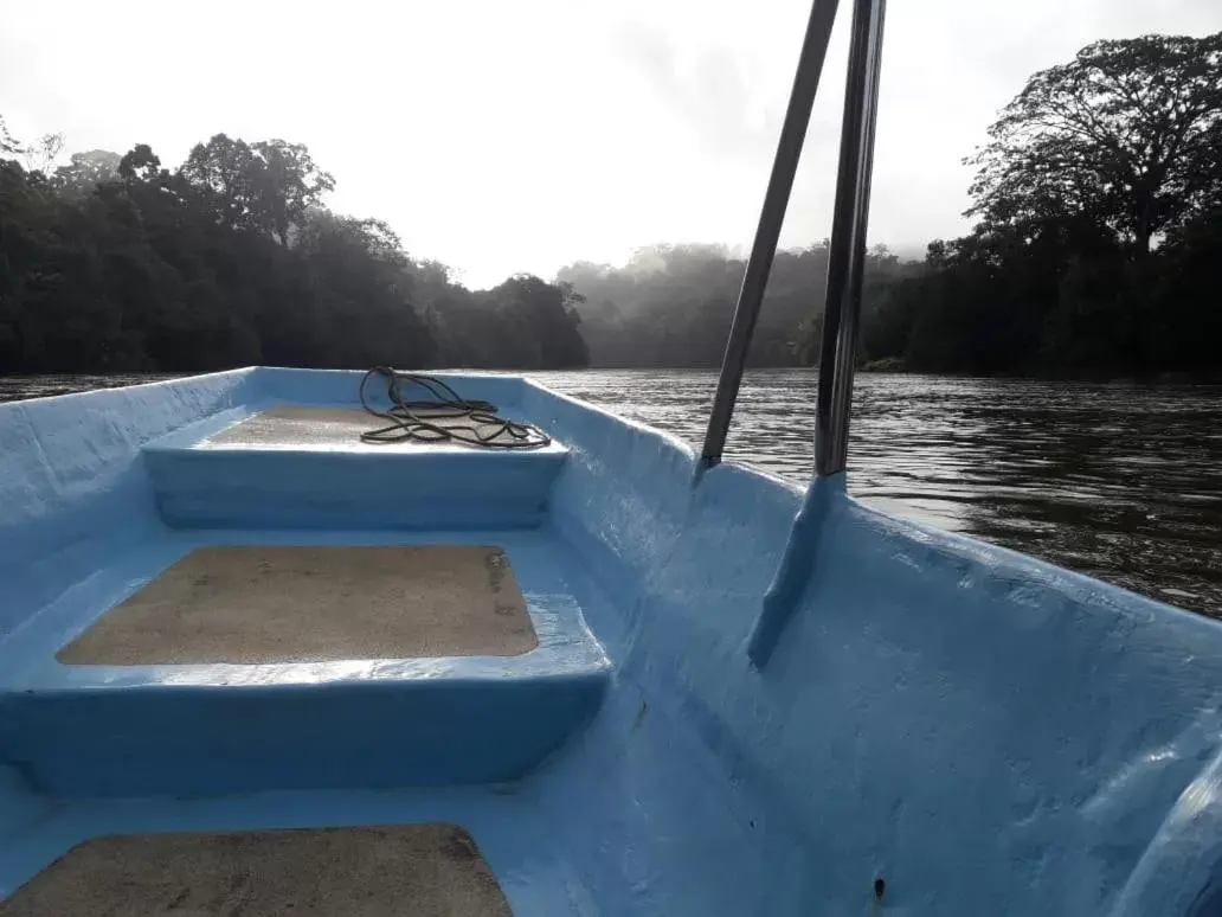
Q1. I'm curious how long the boat bench seat seen at column 341, row 475 is.
A1. About 1.03 m.

